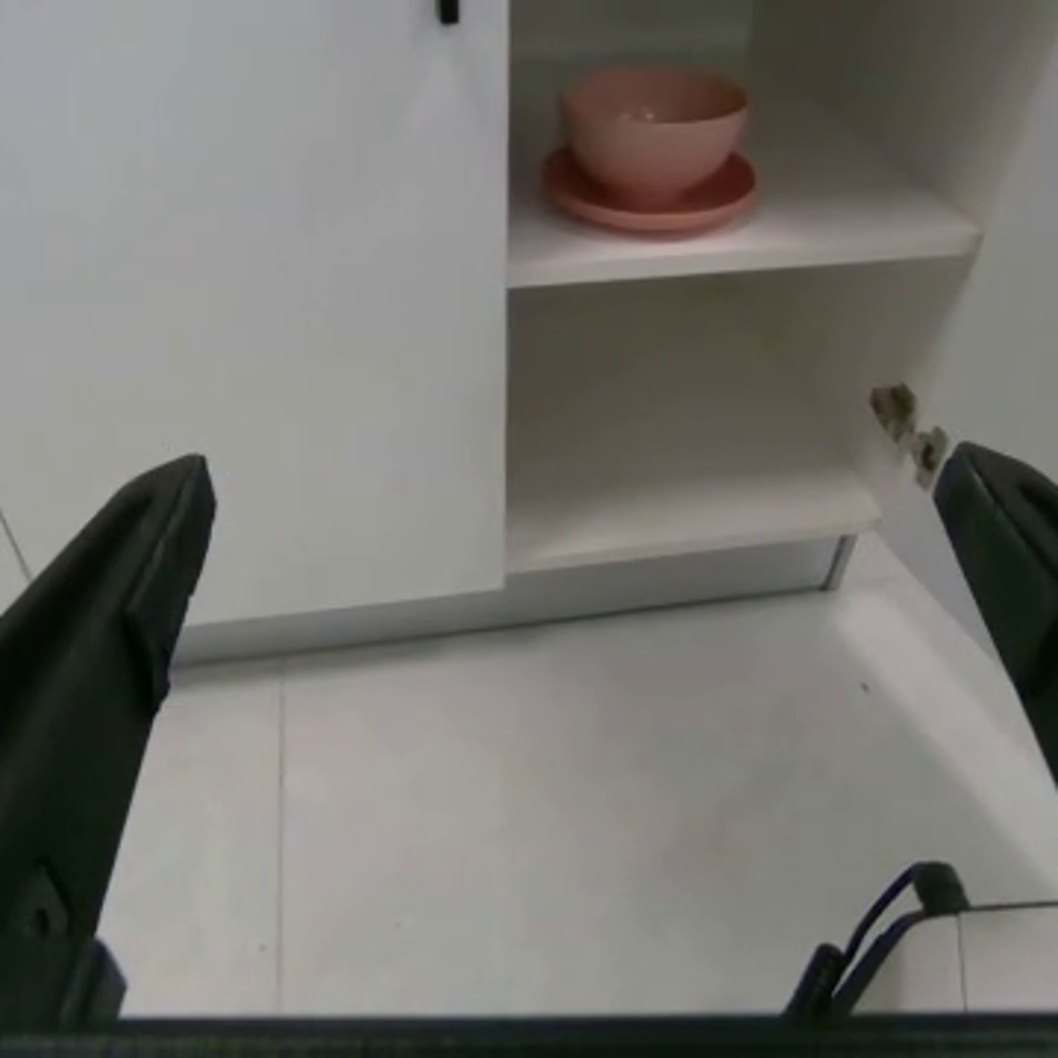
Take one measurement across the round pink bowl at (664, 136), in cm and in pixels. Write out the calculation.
True span: about 12.8 cm
Endpoints: (568, 136), (739, 136)
Apparent span = 739 - 568 = 171 px
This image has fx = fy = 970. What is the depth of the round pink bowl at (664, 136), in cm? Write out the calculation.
Depth = focal length * true span / apparent span = 970 * 12.8 / 171 = 72.6 cm
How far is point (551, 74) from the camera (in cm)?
99.4
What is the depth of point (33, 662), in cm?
8.7
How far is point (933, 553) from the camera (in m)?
0.85
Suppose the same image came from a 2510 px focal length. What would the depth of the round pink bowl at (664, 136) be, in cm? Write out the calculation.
Depth = focal length * true span / apparent span = 2510 * 12.8 / 171 = 187.9 cm
